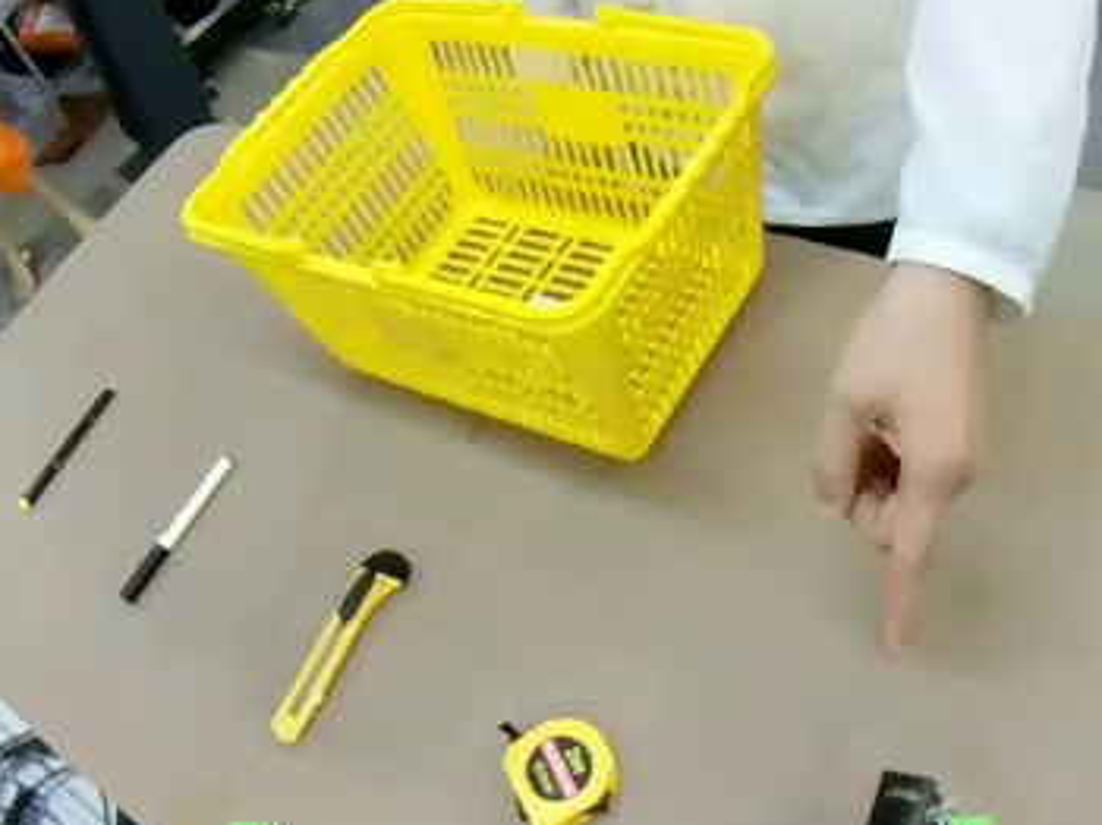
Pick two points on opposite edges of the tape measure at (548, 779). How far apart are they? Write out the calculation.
Physical span ≈ 6.1 cm
Opposite edges: (510, 785), (616, 770)
Span in pixels = sqrt((616 - 510)^2 + (785 - 770)^2) = 107 px
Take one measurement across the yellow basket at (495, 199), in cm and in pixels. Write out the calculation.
Physical span ≈ 27.7 cm
Opposite edges: (422, 392), (546, 19)
Span in pixels = sqrt((546 - 422)^2 + (392 - 19)^2) = 393 px
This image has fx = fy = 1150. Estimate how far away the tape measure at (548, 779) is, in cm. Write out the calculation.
Distance = focal length * physical span / span in pixels = 1150 * 6.1 / 107 = 65.6 cm
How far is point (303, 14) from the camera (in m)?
3.15
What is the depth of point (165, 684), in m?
0.76
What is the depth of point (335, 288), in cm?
70.2
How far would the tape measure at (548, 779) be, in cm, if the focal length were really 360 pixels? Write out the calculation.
Distance = focal length * physical span / span in pixels = 360 * 6.1 / 107 = 20.5 cm
